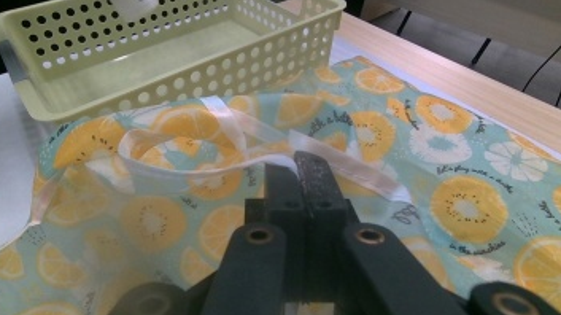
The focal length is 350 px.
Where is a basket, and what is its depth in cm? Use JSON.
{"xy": [113, 75], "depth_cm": 40.9}
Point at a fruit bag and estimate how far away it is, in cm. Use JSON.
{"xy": [469, 202], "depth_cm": 25.1}
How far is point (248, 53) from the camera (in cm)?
29.8
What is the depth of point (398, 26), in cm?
191.4
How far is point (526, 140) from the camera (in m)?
0.277
